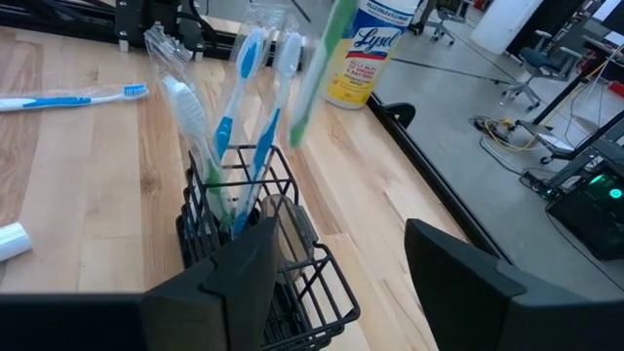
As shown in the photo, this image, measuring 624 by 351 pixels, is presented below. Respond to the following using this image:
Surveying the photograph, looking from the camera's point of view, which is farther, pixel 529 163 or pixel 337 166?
pixel 529 163

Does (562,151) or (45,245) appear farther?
(562,151)

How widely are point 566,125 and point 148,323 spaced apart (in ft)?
15.375

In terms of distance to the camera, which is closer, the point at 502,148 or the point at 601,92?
the point at 502,148

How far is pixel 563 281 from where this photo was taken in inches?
75.53

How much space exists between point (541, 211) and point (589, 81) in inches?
62.80

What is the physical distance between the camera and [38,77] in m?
0.372

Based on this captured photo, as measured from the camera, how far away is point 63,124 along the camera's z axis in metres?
0.337

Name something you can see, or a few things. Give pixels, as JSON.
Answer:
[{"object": "green brush", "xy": [319, 64]}, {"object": "basket", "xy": [276, 310]}]

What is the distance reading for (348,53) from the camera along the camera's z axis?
516mm

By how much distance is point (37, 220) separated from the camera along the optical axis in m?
0.259

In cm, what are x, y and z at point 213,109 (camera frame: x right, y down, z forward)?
(-14.0, -9.5, 44.7)

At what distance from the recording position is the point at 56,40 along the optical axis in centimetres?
43.1

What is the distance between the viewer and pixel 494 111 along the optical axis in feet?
12.228

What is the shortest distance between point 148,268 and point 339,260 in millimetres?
184

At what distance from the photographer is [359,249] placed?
1.180 feet

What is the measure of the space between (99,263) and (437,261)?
0.886ft

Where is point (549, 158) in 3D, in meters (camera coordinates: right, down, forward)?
(2.394, -0.188, 3.157)
